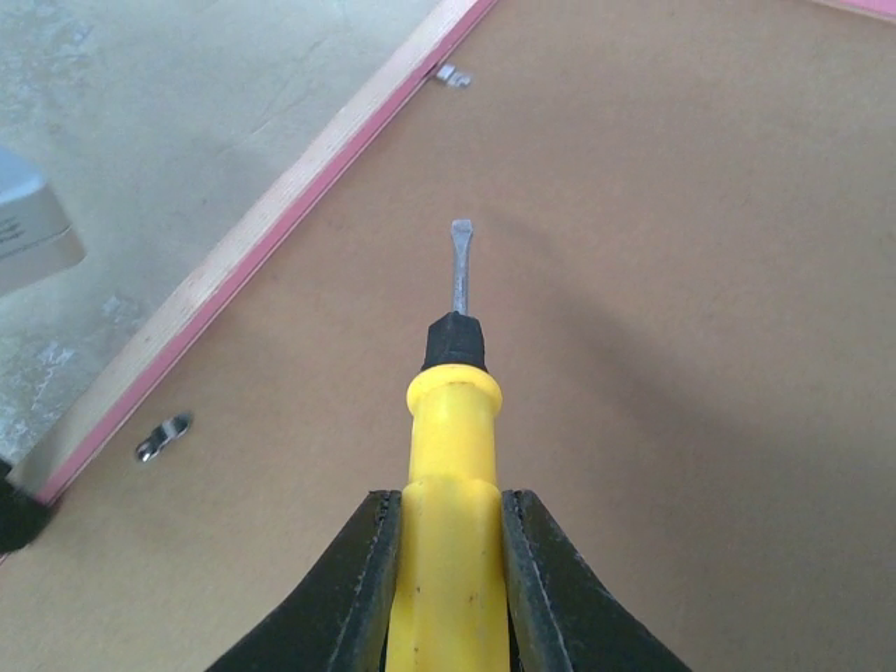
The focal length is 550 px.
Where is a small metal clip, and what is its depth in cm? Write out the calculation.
Location: (175, 426)
Opposite edges: (136, 456), (191, 414)
Span in pixels = √((191 − 136)² + (456 − 414)²) = 69 px
Real span ≈ 2.4 cm
Distance from the camera = focal length × real span / span in pixels = 550 × 2.4 / 69 = 19.1 cm
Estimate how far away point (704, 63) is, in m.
0.23
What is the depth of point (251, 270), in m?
0.22
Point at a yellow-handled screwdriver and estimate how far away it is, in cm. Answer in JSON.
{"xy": [450, 605], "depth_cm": 7.7}
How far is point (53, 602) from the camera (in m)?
0.18
